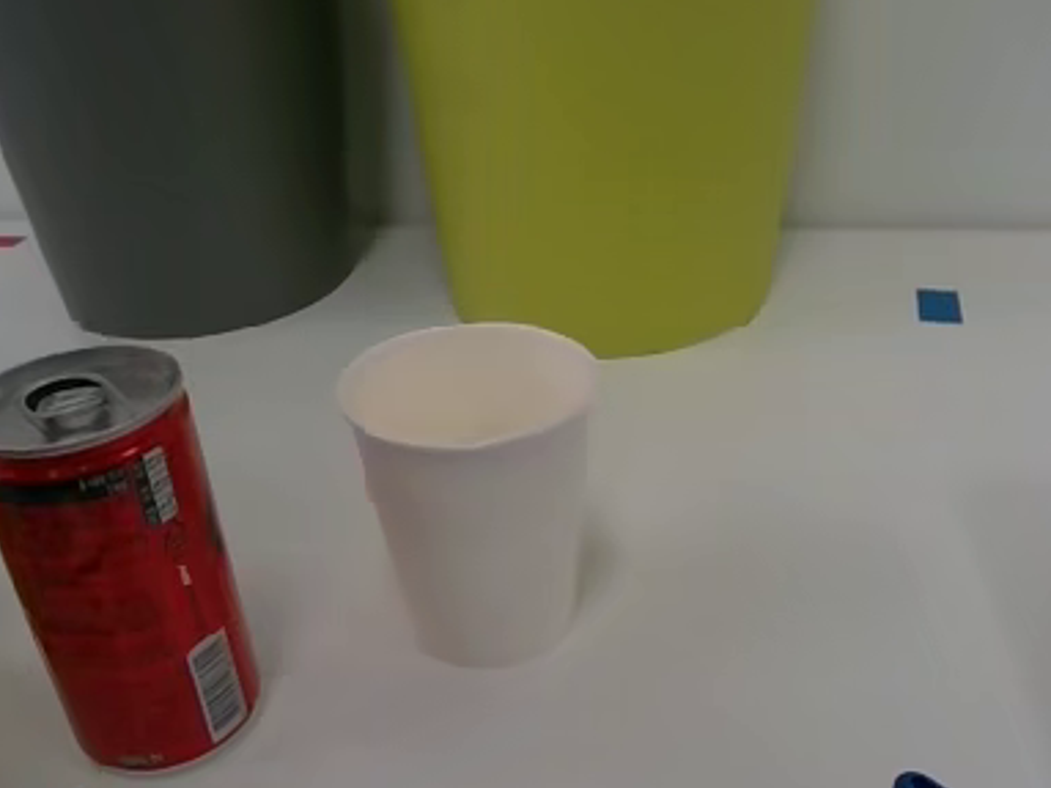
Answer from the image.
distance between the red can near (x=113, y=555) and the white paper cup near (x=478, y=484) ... 3.5 in
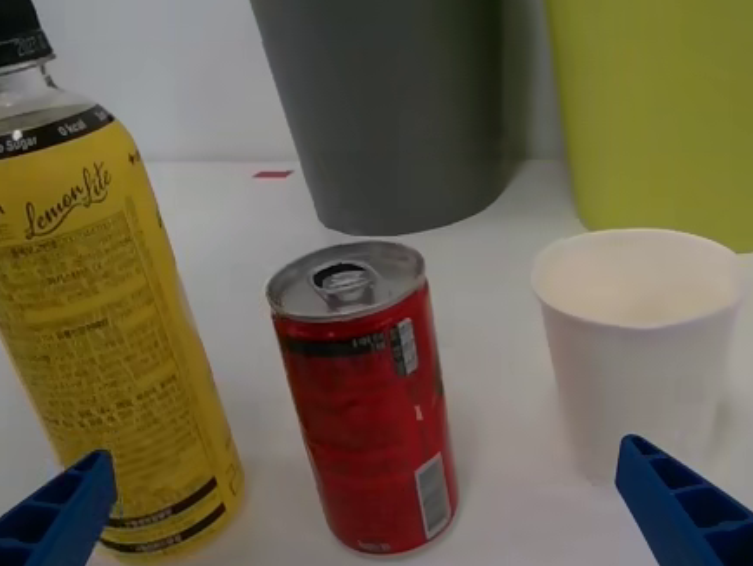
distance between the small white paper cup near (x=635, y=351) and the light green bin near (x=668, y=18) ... 8.6 in
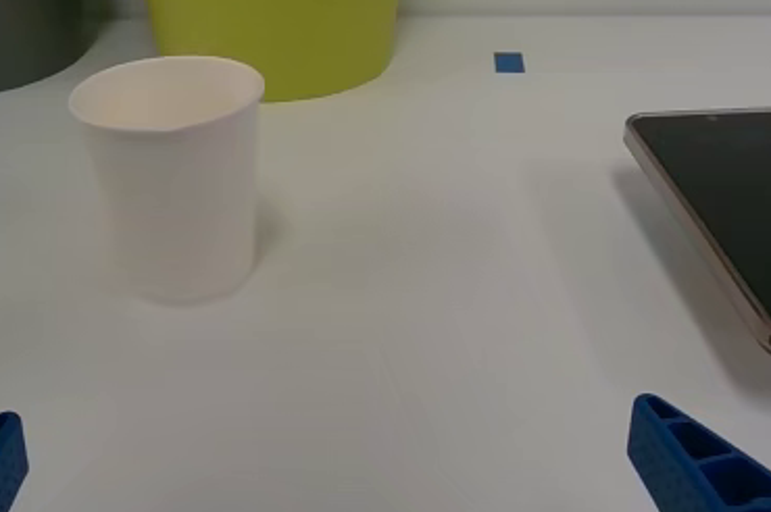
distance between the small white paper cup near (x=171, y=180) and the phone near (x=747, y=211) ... 8.3 in
